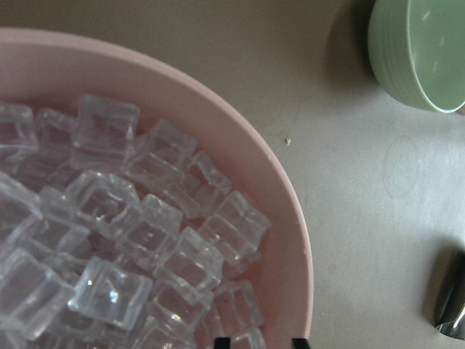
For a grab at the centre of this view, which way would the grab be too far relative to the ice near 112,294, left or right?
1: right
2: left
1

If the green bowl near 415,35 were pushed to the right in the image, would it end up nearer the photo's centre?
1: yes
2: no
2

